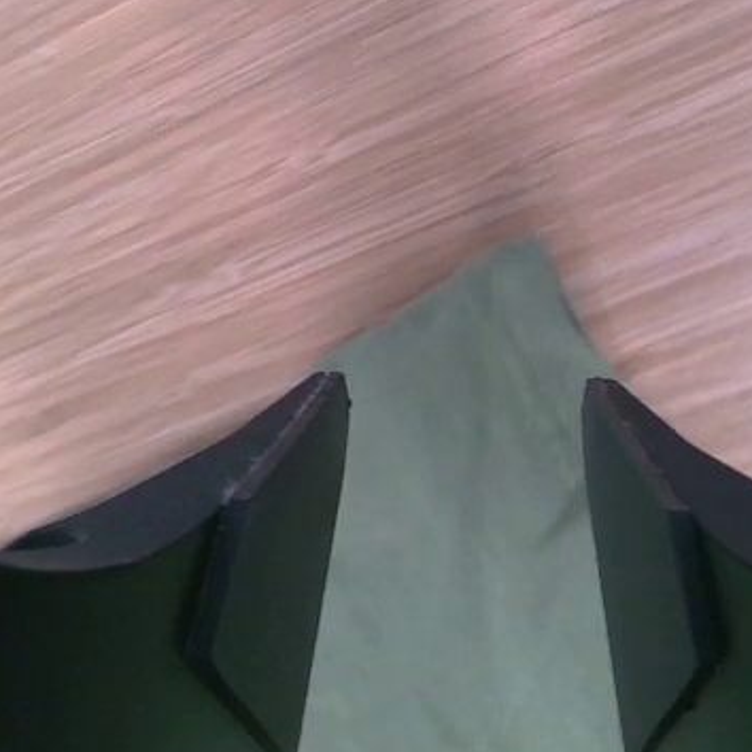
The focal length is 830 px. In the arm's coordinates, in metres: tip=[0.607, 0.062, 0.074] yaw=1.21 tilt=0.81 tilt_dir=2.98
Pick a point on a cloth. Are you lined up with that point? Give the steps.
Cloth: pixel (459, 676)
Spot straight below the gripper: (504, 352)
Gap right in the image ≈ -0.011 m
Gap up in the image ≈ -0.084 m
Image right, in the arm's axes = (cos(yaw), sin(yaw)) = (cos(1.21), sin(1.21)) = (0.353, 0.936)
Image up, in the arm's axes = (-sin(yaw), cos(yaw)) = (-0.936, 0.353)
Move = gap right * image right + gap up * image up = -0.011 * (0.353, 0.936) + (-0.084) * (-0.936, 0.353) = (0.075, -0.040) m
Target = tip + move = (0.607, 0.062) + (0.075, -0.040) = (0.682, 0.022) m
Length of the move = sqrt(0.075^2 + (-0.040)^2) = 0.085 m
Lined up (within 0.02 m)? 0.085 >= 0.02, so no
